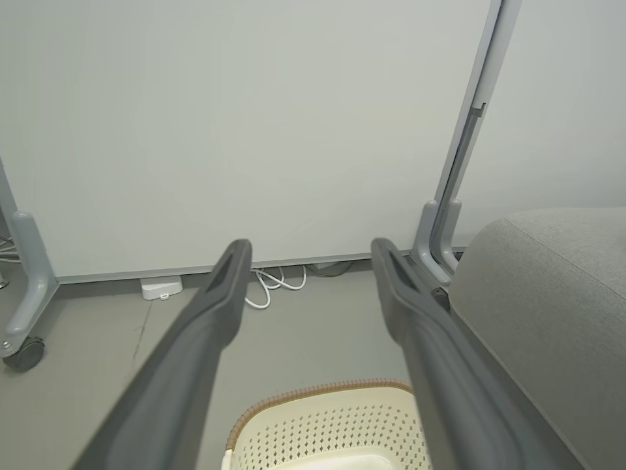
Let me know the depth of point [359, 59].
(1) 34.2 centimetres (2) 62.8 centimetres
2
depth of point [263, 442]
(1) 44.3 centimetres (2) 93.6 centimetres
1
For point [552, 394] and point [277, 326], whose distance to the camera is larger?
(1) point [552, 394] (2) point [277, 326]
2
